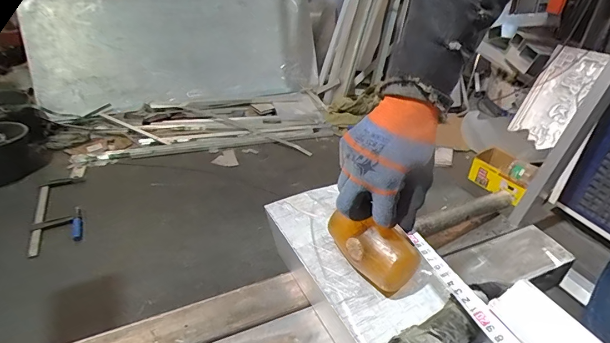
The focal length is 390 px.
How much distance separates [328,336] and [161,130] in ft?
6.429

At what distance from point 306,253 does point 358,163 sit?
0.500 feet

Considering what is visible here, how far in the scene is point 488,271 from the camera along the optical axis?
1.766 feet

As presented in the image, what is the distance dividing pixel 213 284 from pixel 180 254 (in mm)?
163

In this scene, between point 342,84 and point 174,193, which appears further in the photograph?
point 342,84

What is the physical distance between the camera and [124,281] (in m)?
1.262

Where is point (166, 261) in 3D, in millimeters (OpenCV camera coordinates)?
(-477, 309, 1330)

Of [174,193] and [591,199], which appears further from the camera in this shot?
[174,193]

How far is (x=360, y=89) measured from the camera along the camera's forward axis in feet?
7.816

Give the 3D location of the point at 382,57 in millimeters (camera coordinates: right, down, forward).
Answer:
(476, -698, 2374)

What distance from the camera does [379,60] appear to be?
239.3 centimetres

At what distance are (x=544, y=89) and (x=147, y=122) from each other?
210.9 cm

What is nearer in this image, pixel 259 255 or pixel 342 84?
pixel 259 255

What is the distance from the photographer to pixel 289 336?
44.9 cm

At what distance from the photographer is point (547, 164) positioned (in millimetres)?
1249

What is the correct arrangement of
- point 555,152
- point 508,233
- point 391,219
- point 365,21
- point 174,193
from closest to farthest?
point 391,219 → point 508,233 → point 555,152 → point 174,193 → point 365,21

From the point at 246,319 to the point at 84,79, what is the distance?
2396mm

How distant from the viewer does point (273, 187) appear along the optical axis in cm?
176.8

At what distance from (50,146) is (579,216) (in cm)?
243.0

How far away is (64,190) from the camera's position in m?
1.680

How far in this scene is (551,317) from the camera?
33.7 centimetres

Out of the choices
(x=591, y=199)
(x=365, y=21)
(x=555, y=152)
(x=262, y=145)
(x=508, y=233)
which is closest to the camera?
(x=508, y=233)

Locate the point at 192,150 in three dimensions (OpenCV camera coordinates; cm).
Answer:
(-58.2, -10.8, 200.0)
